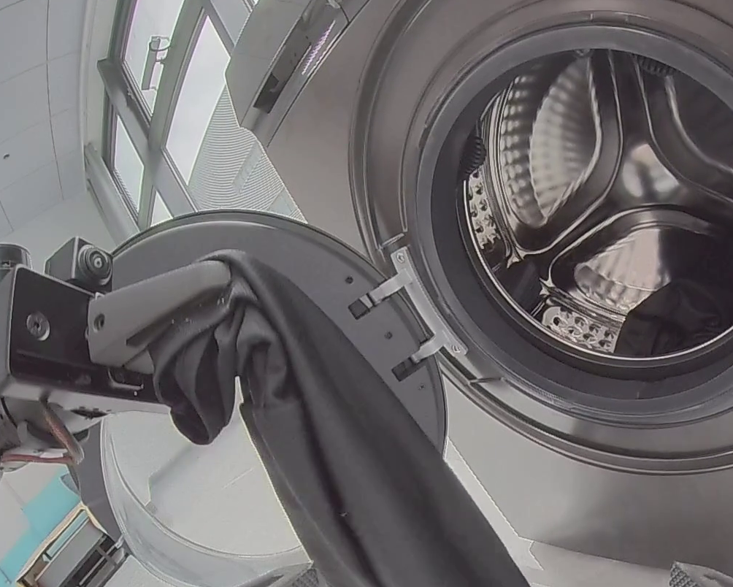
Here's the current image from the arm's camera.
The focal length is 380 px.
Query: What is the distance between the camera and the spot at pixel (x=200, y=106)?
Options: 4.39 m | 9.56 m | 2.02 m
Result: 2.02 m
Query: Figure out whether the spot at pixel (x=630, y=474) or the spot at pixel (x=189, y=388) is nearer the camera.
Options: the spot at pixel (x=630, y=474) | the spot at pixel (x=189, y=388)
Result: the spot at pixel (x=189, y=388)
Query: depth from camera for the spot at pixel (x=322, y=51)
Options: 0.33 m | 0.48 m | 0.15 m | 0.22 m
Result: 0.33 m
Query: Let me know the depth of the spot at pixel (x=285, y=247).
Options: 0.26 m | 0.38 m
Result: 0.38 m
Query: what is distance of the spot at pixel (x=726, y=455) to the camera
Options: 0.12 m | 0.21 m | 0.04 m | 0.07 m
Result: 0.21 m
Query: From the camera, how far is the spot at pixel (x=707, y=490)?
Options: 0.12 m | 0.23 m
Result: 0.23 m
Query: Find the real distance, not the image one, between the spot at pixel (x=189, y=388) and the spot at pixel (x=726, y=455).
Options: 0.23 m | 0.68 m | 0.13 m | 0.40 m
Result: 0.40 m
